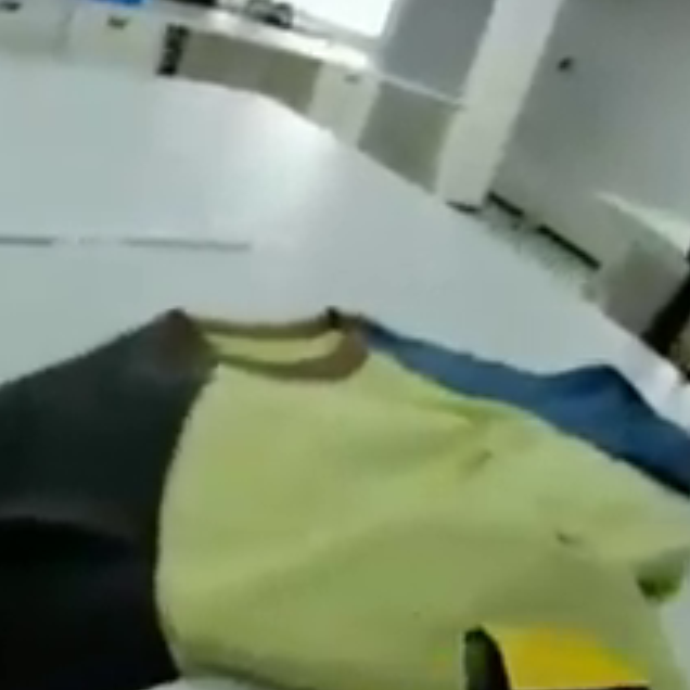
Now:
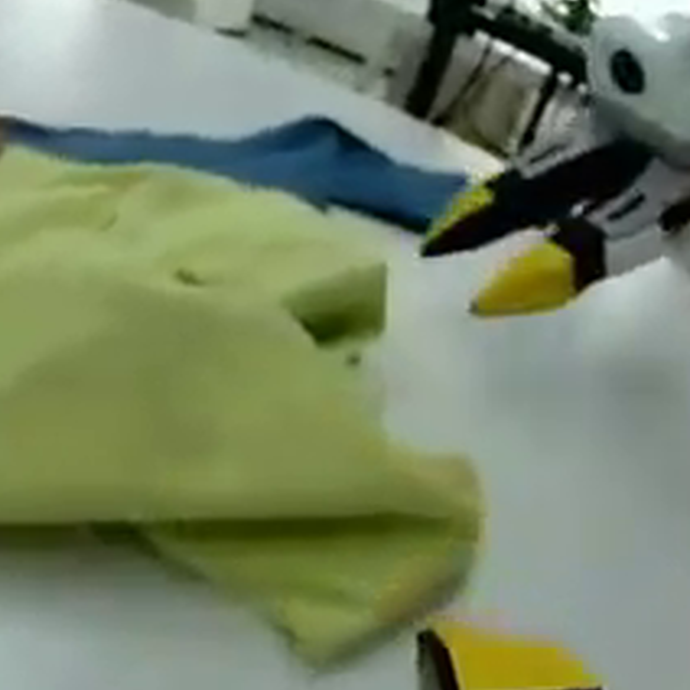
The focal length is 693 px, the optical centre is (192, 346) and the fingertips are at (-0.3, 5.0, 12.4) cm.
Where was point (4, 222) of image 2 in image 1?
[397, 440]
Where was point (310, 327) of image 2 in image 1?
[643, 588]
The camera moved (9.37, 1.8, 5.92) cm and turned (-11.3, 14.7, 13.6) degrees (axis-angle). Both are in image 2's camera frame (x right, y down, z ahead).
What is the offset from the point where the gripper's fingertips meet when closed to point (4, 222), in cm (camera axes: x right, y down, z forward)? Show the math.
In image 1: (397, 440)
Lens distortion: small
With the camera's turn undone = (397, 440) rotated by (11.3, -14.7, -13.6) degrees = (214, 274)
Parallax in x = 214 - 4 = 210 px
Pixels from centre = 214 - 192 = 22 px
Depth = (focal length * move right - pixels from centre * move ahead) / parallax = (693 * 9.37 - 22 * 5.92) / 210 = (6493.41 - 130.24) / 210 = 6363.17 / 210 = 30.3 cm
Right of the camera ~ -8.5 cm
Down from the camera ~ -5.6 cm
From the fingertips = (right, down, depth) - fingertips = (-8.5, -5.6, 30.3) - (-0.3, 5.0, 12.4) = (-8.2, -10.6, 17.9) cm
Between the fingers? no
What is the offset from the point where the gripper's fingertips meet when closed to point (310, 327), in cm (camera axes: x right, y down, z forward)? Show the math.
In image 1: (643, 588)
Lens distortion: too large to triangulate
Depth ~ 22.9 cm
Right of the camera = (x - centre x) * depth / focal length = (310 - 192) * 22.9 / 693 = 3.9 cm
Down from the camera = (y - centre y) * depth / focal length = (327 - 346) * 22.9 / 693 = -0.6 cm
From the fingertips = (right, down, depth) - fingertips = (3.9, -0.6, 22.9) - (-0.3, 5.0, 12.4) = (4.2, -5.6, 10.5) cm
Between the fingers? no
